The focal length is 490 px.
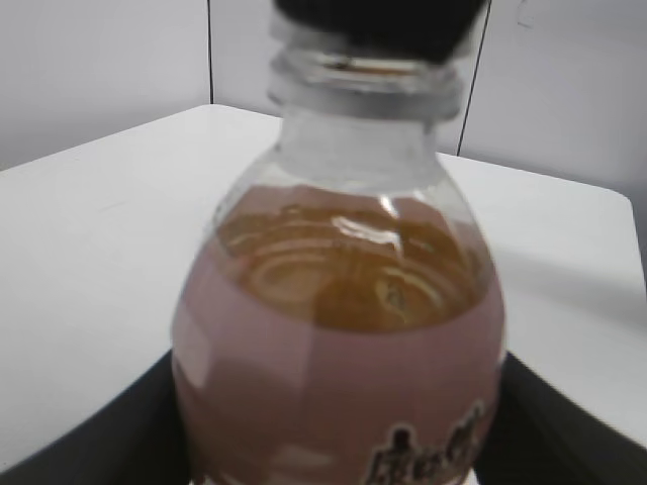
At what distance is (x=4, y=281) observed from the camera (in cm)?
31.2

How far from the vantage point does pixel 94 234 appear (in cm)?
37.1

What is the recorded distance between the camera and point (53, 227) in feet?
1.21

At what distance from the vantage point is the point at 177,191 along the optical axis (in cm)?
45.1

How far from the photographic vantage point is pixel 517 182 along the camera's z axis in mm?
544

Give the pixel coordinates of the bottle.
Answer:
(339, 384)

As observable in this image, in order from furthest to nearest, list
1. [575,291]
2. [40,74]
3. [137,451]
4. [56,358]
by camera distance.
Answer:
[40,74], [575,291], [56,358], [137,451]

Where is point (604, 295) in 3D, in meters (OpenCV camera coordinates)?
(0.203, 0.049, 0.367)

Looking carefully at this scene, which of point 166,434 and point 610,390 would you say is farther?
point 610,390

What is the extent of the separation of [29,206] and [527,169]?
0.51m

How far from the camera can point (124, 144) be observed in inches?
20.53

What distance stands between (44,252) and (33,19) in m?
0.28

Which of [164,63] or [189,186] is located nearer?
[189,186]

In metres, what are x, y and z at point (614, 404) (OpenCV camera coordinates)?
(0.155, 0.095, 0.270)

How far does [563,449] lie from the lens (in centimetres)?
6.9

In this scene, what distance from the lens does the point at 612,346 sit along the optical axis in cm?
31.6

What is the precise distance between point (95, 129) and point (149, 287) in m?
0.34

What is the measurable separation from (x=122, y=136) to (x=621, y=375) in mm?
499
